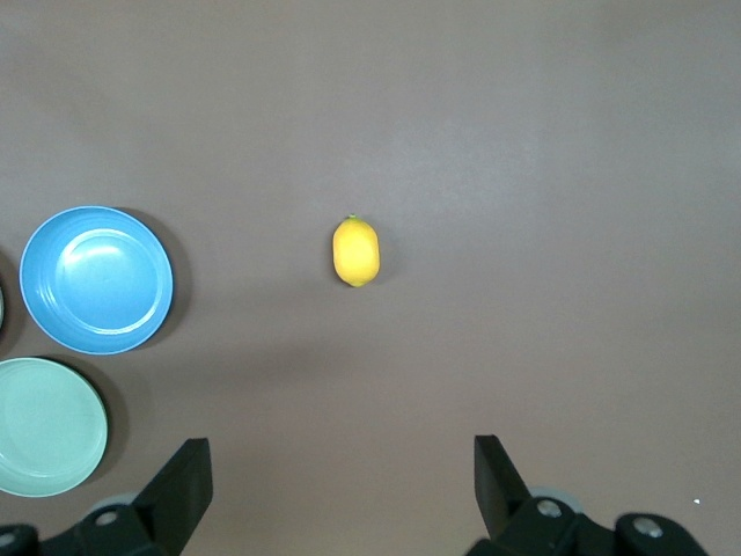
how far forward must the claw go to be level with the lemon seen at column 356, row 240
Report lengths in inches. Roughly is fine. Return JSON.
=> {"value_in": 16}
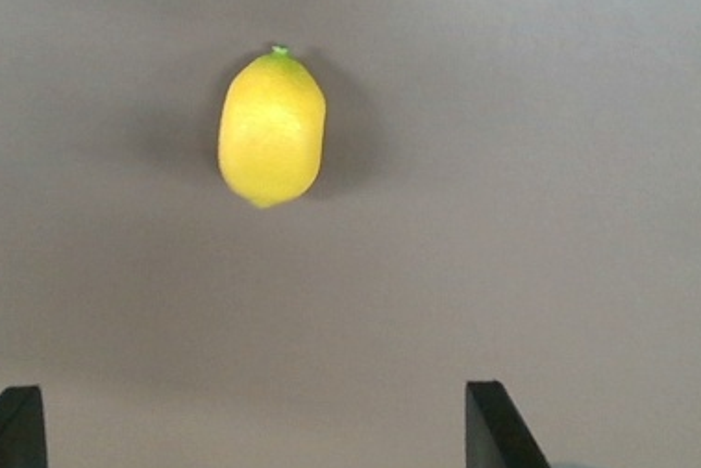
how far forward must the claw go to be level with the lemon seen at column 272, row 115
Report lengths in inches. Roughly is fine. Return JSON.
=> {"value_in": 9}
